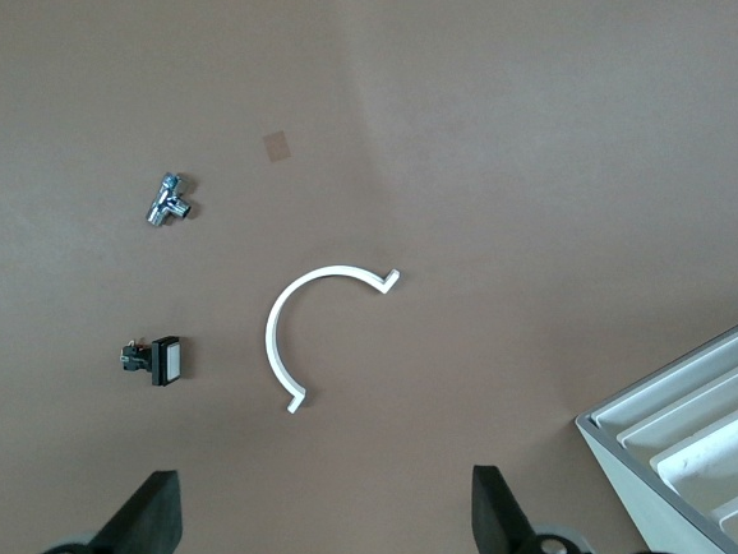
the spot at pixel (101, 472) depth value - 57.0 cm
depth to the spot at pixel (434, 244) - 55.9 cm
distance between the spot at pixel (453, 444) and the spot at pixel (602, 304) - 23.7 cm
the spot at pixel (602, 304) distance from viewpoint - 57.3 cm
